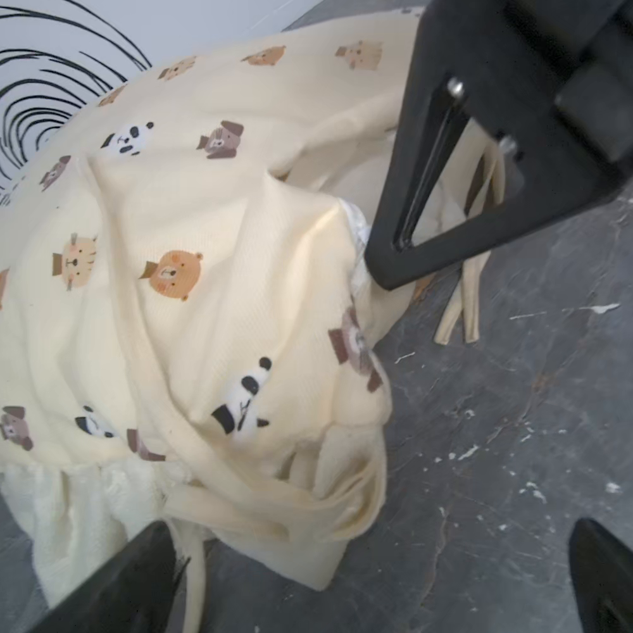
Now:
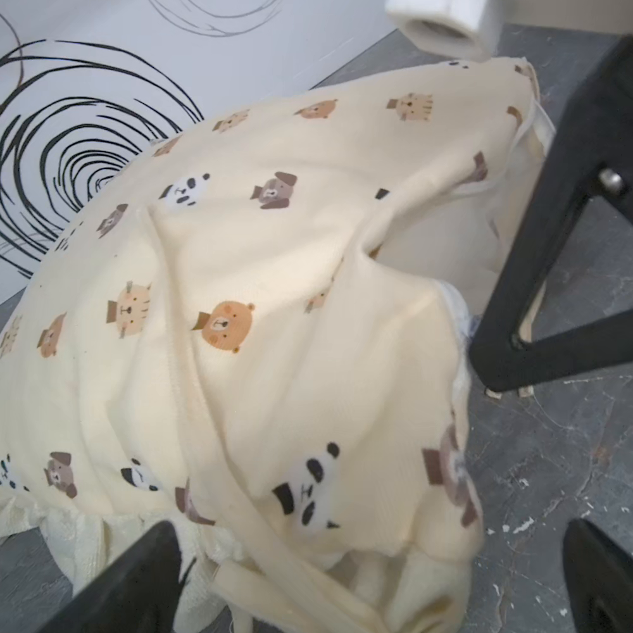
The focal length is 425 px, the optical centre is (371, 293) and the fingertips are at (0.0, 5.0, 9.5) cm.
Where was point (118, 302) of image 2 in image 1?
[63, 255]
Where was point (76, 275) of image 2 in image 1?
[18, 229]
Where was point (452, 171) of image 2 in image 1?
[377, 114]
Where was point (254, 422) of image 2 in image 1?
[195, 357]
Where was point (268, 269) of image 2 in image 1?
[213, 218]
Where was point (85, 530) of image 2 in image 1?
[43, 482]
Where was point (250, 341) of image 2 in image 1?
[198, 288]
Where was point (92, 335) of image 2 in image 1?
[37, 288]
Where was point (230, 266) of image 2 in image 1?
[175, 215]
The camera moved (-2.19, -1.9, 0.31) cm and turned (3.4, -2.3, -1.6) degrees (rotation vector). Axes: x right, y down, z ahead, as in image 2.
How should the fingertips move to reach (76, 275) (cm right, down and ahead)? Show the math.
In image 1: (18, 229)
Lens distortion: small, but non-square pixels can throw off triangulation
Depth ≈ 26.7 cm
Right of the camera = (x − centre x) × depth ÷ focal length = (76 − 371) × 26.7 ÷ 425 = -18.5 cm
Down from the camera = (y − centre y) × depth ÷ focal length = (275 − 293) × 26.7 ÷ 425 = -1.1 cm
From the fingertips = (right, down, depth) − fingertips = (-18.5, -1.1, 26.7) − (0.0, 5.0, 9.5) = (-18.5, -6.1, 17.2) cm
Would closing now pinch that exact spot? no
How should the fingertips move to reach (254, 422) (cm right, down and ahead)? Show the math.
In image 1: (195, 357)
Lens distortion: small, but non-square pixels can throw off triangulation
Depth ≈ 15.9 cm
Right of the camera ≈ -4.4 cm
Down from the camera ≈ 4.5 cm
From the fingertips = (right, down, depth) − fingertips = (-4.4, 4.5, 15.9) − (0.0, 5.0, 9.5) = (-4.4, -0.5, 6.4) cm
Would closing now pinch that exact spot? no
